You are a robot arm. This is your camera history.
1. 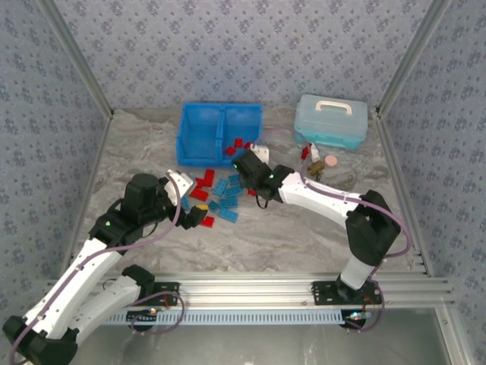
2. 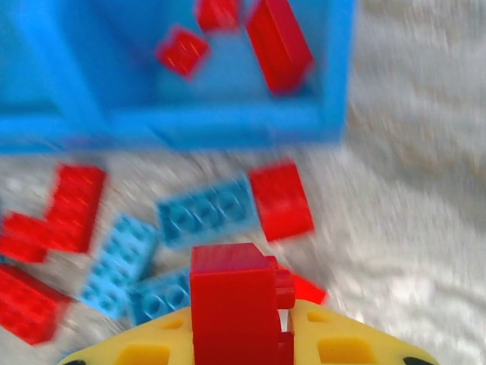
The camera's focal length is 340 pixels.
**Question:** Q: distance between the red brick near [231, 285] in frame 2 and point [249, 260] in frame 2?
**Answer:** 0.8 centimetres

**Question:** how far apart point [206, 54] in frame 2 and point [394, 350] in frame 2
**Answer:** 25.2 centimetres

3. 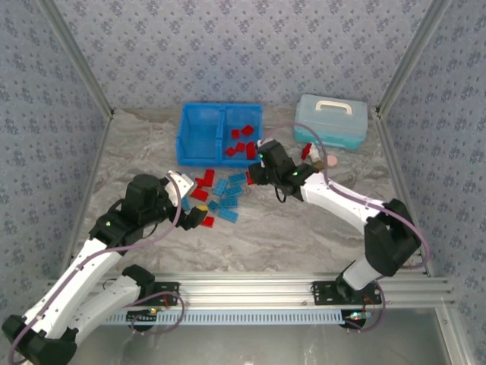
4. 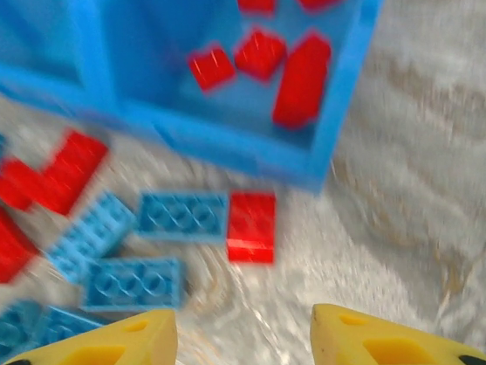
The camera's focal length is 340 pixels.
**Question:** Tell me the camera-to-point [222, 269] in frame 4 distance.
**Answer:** 23.9 centimetres

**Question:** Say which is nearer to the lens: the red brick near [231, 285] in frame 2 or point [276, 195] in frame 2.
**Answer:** The red brick near [231, 285] in frame 2

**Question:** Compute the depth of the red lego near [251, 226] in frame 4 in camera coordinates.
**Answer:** 22.6 centimetres

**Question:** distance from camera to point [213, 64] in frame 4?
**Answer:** 28.4 centimetres

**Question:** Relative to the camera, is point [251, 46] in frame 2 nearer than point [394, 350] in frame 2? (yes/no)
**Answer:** No

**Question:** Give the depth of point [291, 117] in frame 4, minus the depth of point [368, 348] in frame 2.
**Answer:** 18.4 centimetres

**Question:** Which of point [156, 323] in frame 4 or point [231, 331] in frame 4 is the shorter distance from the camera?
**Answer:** Point [156, 323] in frame 4

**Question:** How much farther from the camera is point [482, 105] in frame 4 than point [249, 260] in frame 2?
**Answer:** 18.2 centimetres

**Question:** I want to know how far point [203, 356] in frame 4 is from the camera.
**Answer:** 22.0 centimetres

